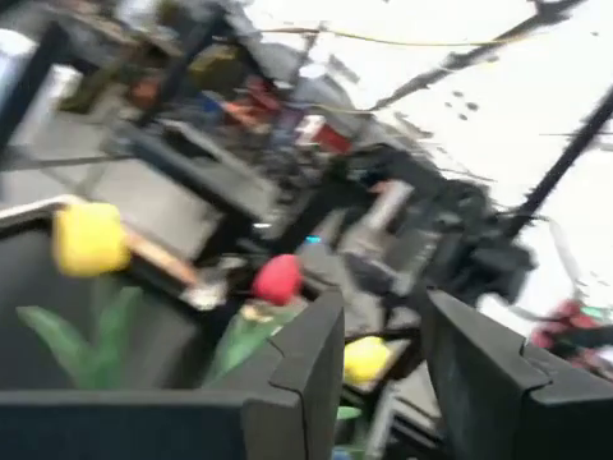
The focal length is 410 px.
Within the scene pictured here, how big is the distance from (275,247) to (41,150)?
9.750 ft

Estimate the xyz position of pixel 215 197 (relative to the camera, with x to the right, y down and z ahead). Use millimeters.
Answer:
(-242, -87, 1142)

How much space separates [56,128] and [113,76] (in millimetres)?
1059

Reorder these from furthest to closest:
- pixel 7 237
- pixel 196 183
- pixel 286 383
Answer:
pixel 196 183, pixel 7 237, pixel 286 383

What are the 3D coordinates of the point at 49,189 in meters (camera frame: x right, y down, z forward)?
(-1.562, -0.245, 2.682)

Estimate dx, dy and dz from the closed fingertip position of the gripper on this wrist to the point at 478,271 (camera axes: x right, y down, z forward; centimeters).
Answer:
(20.1, 3.3, 40.6)

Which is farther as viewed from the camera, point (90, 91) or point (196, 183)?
point (90, 91)

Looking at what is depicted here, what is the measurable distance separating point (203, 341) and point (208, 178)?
0.534 m

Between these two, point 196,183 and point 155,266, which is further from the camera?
point 196,183

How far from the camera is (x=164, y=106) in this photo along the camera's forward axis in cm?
115.6

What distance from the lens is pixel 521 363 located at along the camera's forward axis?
63 millimetres

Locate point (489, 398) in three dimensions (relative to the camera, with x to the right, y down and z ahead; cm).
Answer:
(3.0, 2.8, 6.5)

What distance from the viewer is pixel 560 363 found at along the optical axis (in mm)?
62

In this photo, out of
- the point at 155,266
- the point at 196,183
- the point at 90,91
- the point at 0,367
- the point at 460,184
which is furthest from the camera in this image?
the point at 90,91

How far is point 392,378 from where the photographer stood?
85.3 cm

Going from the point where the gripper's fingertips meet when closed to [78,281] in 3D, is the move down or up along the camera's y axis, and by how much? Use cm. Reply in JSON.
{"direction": "down", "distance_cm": 6.1}

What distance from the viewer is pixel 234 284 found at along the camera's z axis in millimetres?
799

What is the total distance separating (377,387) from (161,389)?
1.515 feet

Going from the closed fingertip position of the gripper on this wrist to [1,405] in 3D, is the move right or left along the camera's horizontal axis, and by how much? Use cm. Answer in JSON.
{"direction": "left", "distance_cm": 4.6}

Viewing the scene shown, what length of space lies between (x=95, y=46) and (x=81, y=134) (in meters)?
1.043

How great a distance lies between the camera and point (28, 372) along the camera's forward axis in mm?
496

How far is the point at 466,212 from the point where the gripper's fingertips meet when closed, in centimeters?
47.4

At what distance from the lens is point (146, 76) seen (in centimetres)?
444.2

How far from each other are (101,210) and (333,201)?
1.652ft

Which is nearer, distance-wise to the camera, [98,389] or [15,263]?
[98,389]

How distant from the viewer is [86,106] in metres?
4.260

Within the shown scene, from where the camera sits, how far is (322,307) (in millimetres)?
91
